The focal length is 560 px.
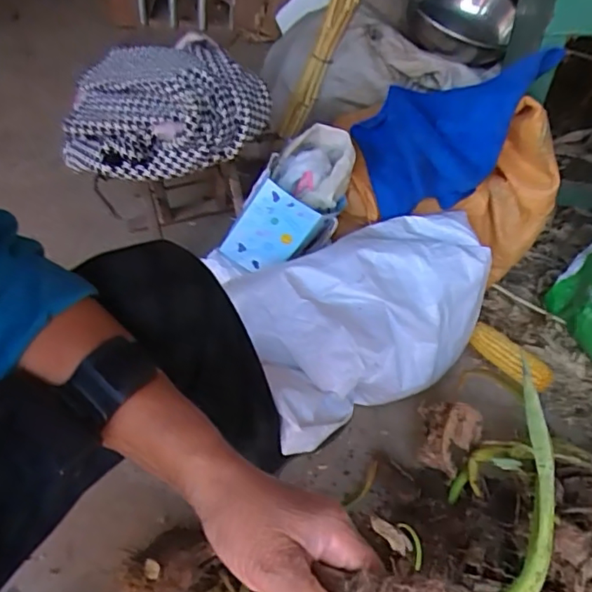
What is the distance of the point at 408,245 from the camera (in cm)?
82.9

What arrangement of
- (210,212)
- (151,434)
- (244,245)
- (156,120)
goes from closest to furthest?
(151,434), (156,120), (244,245), (210,212)

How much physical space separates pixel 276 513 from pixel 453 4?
1123 mm

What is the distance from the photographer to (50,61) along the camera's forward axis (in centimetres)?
175.6

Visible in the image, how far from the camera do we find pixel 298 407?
68.5 centimetres

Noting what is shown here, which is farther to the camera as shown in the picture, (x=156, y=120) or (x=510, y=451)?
(x=156, y=120)

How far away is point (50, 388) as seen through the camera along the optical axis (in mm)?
333

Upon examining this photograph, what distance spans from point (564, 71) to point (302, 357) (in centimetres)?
88.4

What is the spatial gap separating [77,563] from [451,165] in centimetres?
77.5

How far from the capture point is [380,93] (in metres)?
1.123

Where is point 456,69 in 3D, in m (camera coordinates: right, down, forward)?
(0.313, -0.440, 1.082)

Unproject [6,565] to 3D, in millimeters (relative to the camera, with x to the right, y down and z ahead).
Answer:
(-210, 195, 403)

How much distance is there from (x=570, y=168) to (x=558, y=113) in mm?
147

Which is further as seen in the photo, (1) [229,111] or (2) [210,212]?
(2) [210,212]

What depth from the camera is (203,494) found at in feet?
1.018

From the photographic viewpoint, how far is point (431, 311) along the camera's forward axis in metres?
0.793

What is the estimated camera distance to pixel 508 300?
99.7cm

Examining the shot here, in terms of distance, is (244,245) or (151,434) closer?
(151,434)

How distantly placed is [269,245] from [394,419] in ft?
1.082

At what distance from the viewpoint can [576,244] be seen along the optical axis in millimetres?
1088

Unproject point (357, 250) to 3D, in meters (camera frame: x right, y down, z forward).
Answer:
(0.088, -0.065, 0.799)

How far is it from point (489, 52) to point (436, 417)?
69.4cm

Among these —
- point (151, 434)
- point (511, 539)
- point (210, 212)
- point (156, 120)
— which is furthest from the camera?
point (210, 212)
